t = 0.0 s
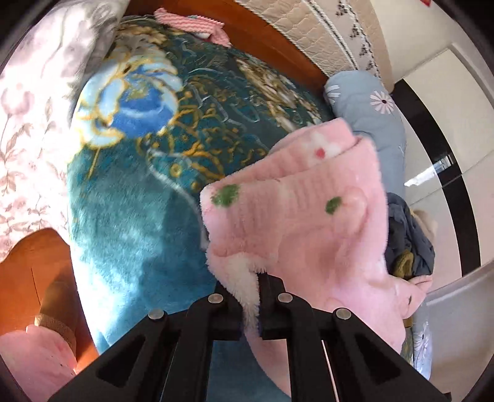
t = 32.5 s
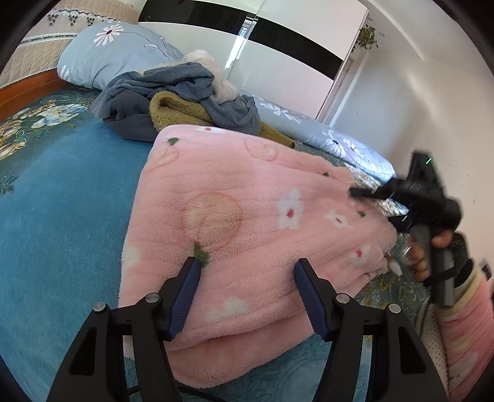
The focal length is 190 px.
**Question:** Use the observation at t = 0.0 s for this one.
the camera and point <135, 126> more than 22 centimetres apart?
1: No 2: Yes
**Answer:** 1: No

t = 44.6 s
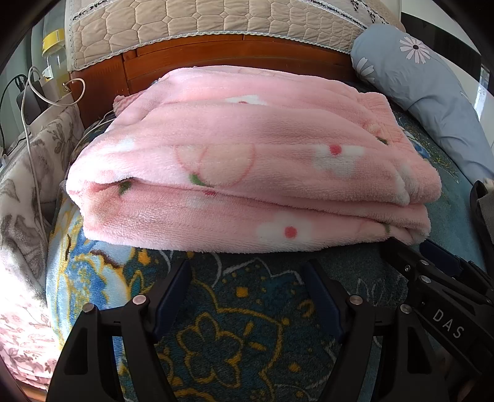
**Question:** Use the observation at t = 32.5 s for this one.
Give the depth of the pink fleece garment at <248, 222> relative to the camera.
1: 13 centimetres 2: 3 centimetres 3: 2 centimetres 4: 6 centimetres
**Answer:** 1: 13 centimetres

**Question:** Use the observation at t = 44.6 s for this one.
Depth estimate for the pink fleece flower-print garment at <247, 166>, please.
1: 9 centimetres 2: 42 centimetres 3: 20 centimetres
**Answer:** 1: 9 centimetres

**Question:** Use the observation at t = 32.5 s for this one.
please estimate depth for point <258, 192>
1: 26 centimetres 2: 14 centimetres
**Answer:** 2: 14 centimetres

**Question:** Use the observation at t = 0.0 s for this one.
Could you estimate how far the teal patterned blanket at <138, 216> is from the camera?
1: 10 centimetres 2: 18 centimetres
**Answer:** 1: 10 centimetres

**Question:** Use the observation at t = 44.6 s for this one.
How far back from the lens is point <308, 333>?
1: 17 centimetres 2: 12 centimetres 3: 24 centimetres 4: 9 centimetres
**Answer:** 4: 9 centimetres

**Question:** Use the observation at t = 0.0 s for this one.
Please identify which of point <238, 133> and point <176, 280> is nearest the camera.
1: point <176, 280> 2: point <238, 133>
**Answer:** 1: point <176, 280>

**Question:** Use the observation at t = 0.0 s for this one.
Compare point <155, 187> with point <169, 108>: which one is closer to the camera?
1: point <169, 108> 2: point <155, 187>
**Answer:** 2: point <155, 187>

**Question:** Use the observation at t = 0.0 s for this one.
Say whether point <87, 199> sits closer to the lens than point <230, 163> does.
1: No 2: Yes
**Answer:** 2: Yes

